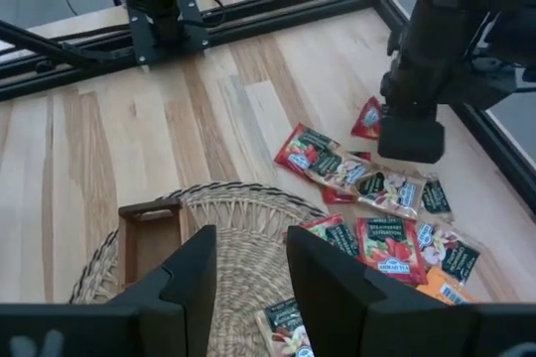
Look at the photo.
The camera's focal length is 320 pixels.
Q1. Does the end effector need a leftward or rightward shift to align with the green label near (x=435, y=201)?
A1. right

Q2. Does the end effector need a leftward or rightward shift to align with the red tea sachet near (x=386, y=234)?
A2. right

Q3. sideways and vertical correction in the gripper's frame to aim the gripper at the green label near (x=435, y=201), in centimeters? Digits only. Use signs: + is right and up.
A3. (25.1, -10.7)

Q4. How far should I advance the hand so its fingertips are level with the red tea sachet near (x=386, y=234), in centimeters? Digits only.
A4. 23.4

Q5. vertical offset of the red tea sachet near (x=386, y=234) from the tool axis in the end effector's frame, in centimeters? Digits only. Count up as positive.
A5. -13.6

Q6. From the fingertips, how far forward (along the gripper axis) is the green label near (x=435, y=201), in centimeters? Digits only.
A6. 26.2

